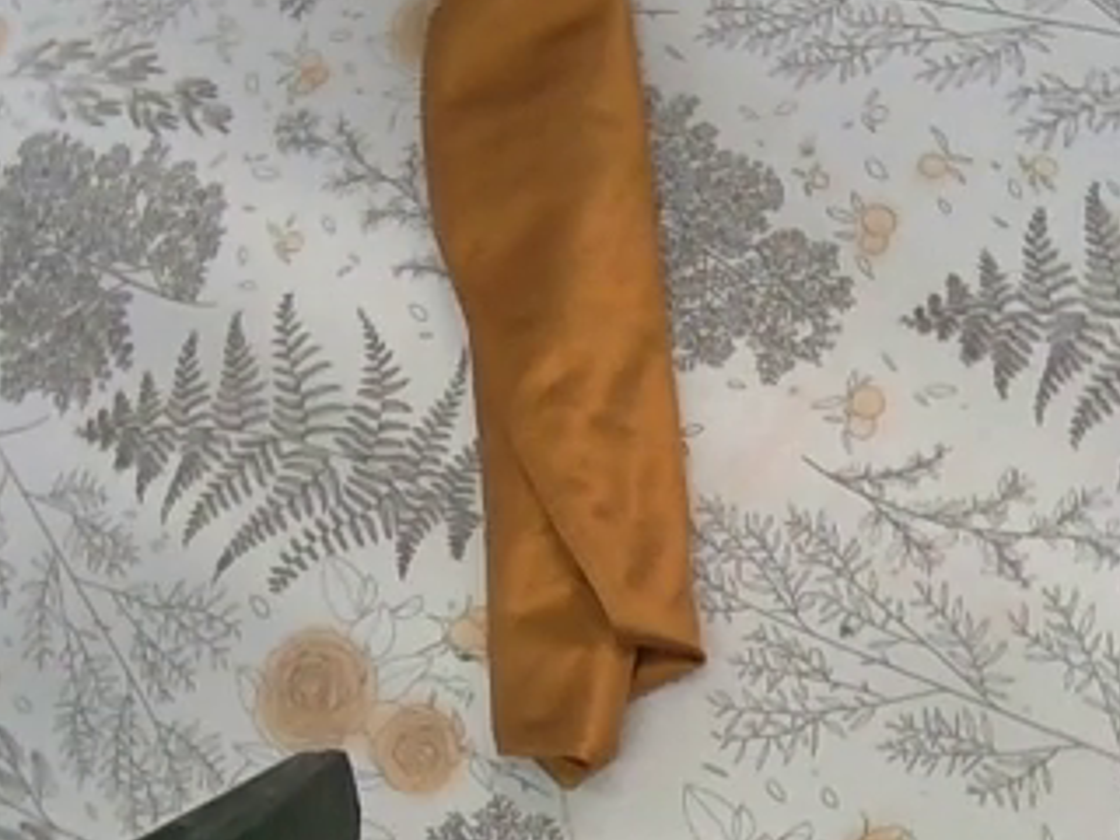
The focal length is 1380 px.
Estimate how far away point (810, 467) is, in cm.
41.1
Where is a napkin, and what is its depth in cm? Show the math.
Position in the image: (533, 120)
Endpoints: (470, 338), (665, 316)
Apparent size = sqrt((665 - 470)**2 + (338 - 316)**2) = 196 px
True size ~ 5.9 cm
Depth = focal length * true size / apparent size = 1380 * 5.9 / 196 = 41.5 cm
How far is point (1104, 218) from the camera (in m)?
0.409
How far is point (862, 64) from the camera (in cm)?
43.9
